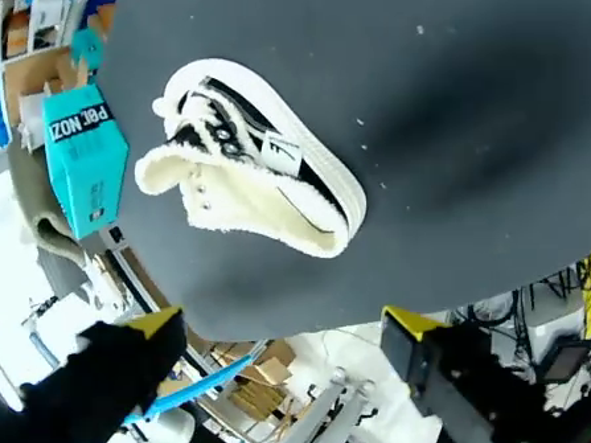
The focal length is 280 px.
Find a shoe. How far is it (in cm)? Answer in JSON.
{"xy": [251, 171], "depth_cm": 20.4}
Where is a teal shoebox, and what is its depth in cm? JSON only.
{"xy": [86, 148], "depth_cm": 44.0}
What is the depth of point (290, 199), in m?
0.29
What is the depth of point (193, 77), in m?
0.26
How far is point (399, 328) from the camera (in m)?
0.09
